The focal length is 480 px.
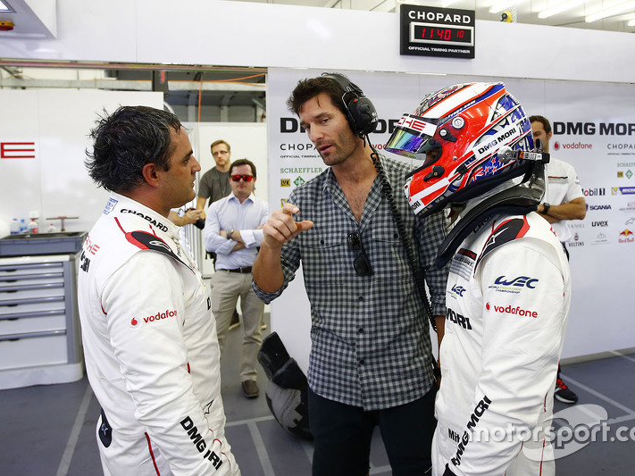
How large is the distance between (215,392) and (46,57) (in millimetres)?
2666

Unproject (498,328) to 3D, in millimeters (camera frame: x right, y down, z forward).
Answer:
(388, 193, 1021)

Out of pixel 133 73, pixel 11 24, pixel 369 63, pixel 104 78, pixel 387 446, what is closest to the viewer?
pixel 387 446

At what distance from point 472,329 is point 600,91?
163 inches

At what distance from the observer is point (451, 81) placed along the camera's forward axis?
3852mm

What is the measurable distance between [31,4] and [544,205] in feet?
11.5

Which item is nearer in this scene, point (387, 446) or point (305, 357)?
point (387, 446)

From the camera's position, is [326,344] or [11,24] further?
[11,24]

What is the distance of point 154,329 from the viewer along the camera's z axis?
111cm

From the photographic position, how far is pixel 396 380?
1616mm

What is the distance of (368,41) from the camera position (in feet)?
11.6

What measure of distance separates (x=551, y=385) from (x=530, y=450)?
228mm

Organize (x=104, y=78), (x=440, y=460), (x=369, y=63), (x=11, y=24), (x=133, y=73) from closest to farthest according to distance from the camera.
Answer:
1. (x=440, y=460)
2. (x=11, y=24)
3. (x=369, y=63)
4. (x=133, y=73)
5. (x=104, y=78)

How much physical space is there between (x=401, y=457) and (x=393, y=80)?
291 centimetres

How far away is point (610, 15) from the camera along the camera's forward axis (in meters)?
9.02

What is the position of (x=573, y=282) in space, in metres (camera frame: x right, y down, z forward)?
(2.31, 0.40, 4.30)

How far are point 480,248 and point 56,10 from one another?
10.2 feet

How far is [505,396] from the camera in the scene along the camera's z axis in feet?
3.21

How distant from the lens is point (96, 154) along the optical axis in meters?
1.39

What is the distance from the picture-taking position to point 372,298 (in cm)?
164

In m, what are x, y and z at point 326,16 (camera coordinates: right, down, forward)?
(0.06, -1.58, 3.43)

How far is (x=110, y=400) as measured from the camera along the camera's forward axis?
4.18 feet
